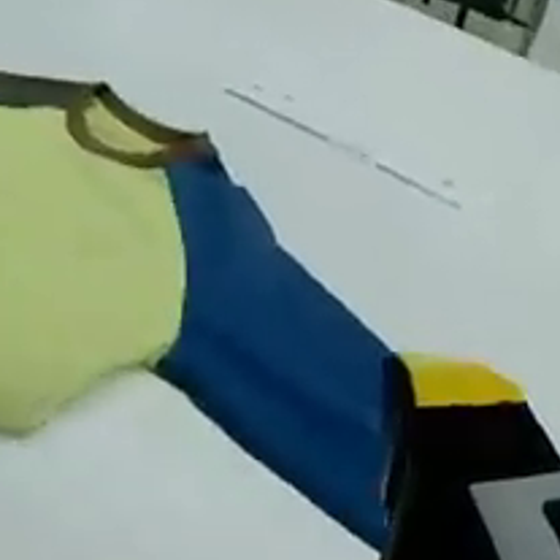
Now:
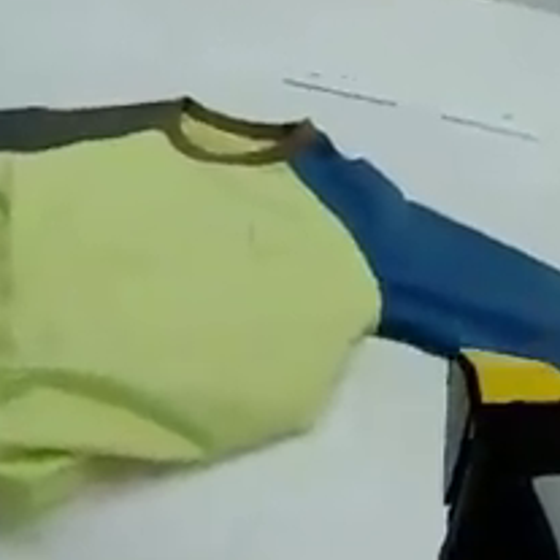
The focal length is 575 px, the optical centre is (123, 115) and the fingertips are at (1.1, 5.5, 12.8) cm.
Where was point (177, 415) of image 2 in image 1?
out of view
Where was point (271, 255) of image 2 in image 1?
[96, 258]
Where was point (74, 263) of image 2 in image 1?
out of view
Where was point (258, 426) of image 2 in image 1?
out of view
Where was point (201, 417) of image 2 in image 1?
out of view
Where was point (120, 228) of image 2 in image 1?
out of view
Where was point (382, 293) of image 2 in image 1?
[182, 328]
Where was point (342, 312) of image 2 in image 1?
[131, 335]
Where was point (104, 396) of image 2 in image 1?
out of view
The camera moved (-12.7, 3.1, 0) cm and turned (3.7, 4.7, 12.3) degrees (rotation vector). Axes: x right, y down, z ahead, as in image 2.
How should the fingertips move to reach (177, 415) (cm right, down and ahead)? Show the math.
Same point in image 1: out of view, so can't triangulate
Depth: about 24.5 cm
Right of the camera: about 2.5 cm
Down from the camera: about 14.2 cm
From the fingertips = (right, down, depth) - fingertips = (2.5, 14.2, 24.5) - (1.1, 5.5, 12.8) = (1.4, 8.7, 11.7) cm
Between the fingers? no
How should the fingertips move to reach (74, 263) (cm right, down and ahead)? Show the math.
Same point in image 1: out of view, so can't triangulate
Depth: about 34.3 cm
Right of the camera: about -3.0 cm
Down from the camera: about 9.1 cm
From the fingertips = (right, down, depth) - fingertips = (-3.0, 9.1, 34.3) - (1.1, 5.5, 12.8) = (-4.1, 3.6, 21.5) cm
Between the fingers? no
